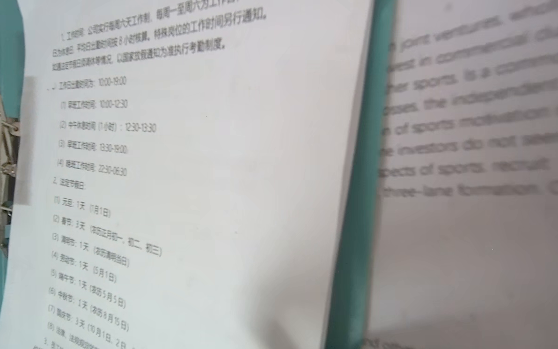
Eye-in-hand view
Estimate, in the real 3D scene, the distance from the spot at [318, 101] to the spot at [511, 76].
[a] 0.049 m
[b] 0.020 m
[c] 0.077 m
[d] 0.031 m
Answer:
[a]
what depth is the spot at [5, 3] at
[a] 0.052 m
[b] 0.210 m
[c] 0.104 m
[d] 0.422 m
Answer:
[b]
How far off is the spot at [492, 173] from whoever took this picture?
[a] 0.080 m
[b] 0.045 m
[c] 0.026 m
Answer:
[a]
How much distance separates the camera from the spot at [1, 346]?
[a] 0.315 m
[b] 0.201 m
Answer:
[b]
